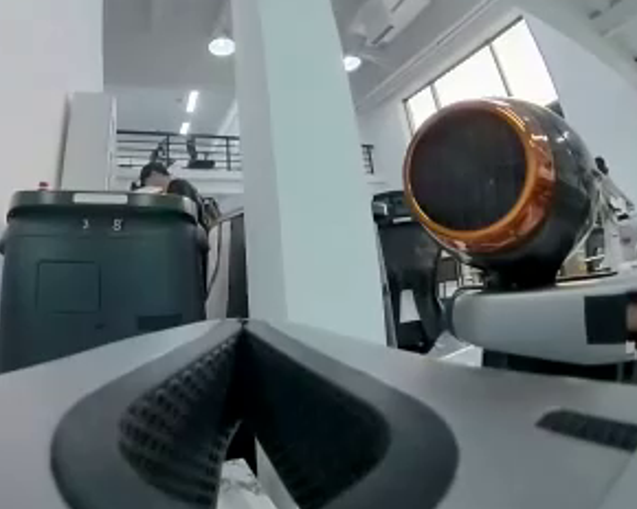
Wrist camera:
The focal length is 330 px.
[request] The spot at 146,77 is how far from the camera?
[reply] Somewhere near 159.5in.
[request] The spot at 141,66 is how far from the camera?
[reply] Somewhere near 150.0in.
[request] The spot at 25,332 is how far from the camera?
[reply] Somewhere near 24.3in.
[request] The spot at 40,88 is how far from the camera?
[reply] Somewhere near 40.7in.
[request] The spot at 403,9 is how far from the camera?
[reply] Somewhere near 149.8in.
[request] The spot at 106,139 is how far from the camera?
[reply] Somewhere near 62.6in.
